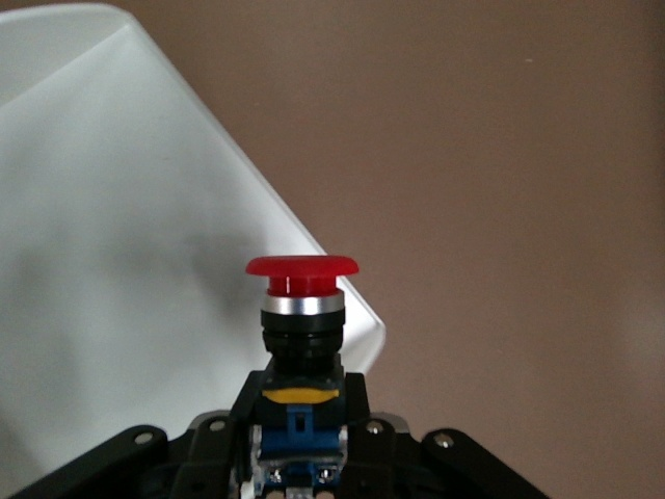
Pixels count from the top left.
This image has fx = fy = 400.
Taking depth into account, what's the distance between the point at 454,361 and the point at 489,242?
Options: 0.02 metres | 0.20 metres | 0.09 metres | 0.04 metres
0.09 metres
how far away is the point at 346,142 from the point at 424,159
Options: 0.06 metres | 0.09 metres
0.06 metres
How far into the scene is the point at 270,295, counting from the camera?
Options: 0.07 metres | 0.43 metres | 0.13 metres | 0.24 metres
0.13 metres
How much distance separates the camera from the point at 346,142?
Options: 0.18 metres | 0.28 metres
0.28 metres
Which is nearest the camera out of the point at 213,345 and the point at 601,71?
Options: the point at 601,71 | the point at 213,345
the point at 213,345
